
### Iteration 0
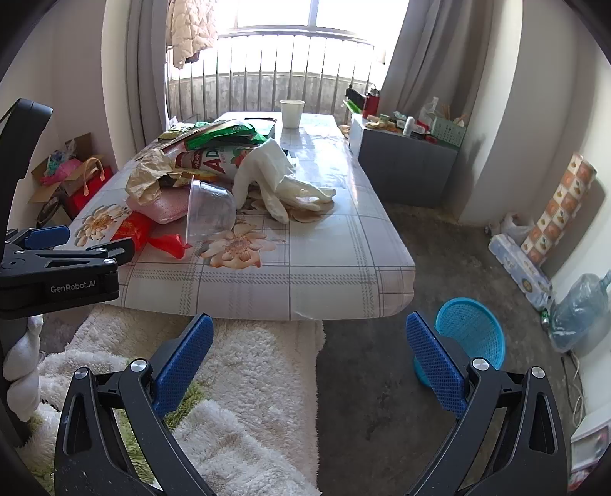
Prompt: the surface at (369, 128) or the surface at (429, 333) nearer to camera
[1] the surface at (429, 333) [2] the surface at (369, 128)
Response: 1

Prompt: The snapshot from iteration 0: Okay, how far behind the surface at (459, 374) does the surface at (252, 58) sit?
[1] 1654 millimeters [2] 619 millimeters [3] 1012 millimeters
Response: 1


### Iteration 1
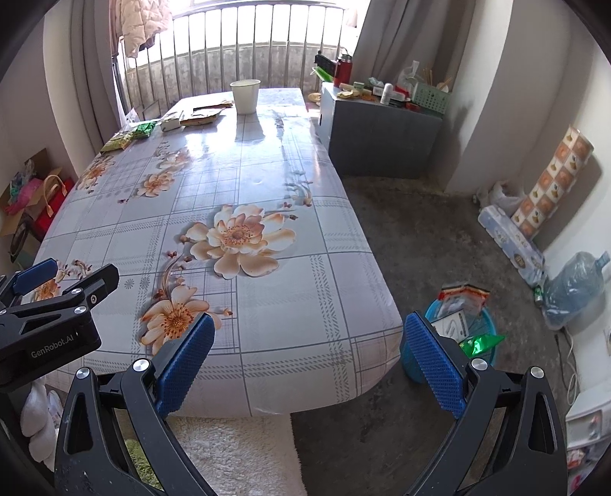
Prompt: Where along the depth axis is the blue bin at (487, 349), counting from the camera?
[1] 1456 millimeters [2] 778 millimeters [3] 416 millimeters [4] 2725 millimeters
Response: 3

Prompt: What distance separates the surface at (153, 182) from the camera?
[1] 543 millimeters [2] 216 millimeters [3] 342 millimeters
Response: 3

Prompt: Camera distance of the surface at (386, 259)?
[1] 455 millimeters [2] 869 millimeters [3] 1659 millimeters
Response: 2

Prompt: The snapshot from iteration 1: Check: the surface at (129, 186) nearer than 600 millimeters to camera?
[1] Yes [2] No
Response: 1

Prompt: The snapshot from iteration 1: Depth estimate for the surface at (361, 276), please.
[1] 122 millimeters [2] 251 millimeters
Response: 2

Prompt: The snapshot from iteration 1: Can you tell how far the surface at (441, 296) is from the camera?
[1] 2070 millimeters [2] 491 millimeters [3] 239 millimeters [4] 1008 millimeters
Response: 2

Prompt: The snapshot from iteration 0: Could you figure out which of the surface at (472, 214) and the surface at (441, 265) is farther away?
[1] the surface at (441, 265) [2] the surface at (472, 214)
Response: 2

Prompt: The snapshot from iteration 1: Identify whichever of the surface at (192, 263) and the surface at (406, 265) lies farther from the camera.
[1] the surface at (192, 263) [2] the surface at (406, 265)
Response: 2

